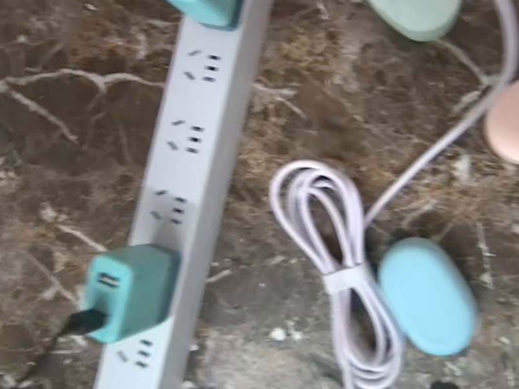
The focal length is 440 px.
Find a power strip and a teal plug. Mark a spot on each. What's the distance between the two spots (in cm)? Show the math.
Power strip: pixel (192, 155), depth ~ 26.8 cm
Teal plug: pixel (132, 272), depth ~ 22.3 cm
Gap across the image ~ 5.9 cm
Depth gap = 26.8 - 22.3 = 4.5 cm
Straight-line distance = sqrt(gap across the image**2 + depth gap**2) = sqrt(5.9**2 + 4.5**2) = 7.4 cm
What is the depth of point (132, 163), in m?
0.32
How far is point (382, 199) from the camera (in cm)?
26.0
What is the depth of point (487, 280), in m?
0.24
